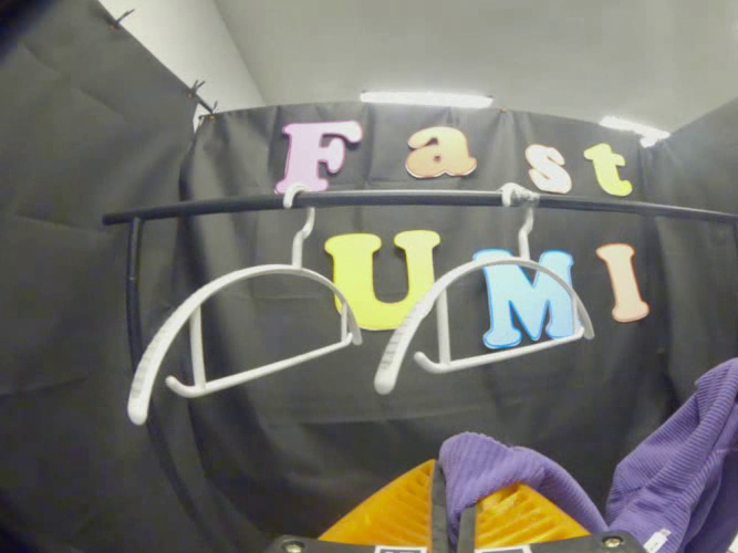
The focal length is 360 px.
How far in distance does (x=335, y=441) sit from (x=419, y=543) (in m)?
0.86

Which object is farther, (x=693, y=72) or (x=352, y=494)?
(x=693, y=72)

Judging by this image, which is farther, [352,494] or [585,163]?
[585,163]

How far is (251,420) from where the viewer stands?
844 millimetres

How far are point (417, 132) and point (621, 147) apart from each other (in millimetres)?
875

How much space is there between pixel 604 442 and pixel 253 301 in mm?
1198

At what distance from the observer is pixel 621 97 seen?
201.9cm

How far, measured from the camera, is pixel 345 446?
0.82 meters

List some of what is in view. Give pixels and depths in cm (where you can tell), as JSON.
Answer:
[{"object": "purple ribbed garment", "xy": [686, 462]}, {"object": "black rail", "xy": [421, 198], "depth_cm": 34.4}]

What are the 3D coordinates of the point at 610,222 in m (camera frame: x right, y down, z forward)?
(0.840, -0.224, 1.027)

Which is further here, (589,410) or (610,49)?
(610,49)

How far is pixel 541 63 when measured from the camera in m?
1.86

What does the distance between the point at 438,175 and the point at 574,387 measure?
87.3 cm

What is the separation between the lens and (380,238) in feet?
3.42

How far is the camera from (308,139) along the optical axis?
3.637ft

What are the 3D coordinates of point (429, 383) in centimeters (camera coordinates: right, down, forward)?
(14.9, 31.5, 86.8)

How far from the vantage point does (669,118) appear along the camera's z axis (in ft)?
6.82

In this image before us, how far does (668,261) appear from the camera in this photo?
3.103 feet
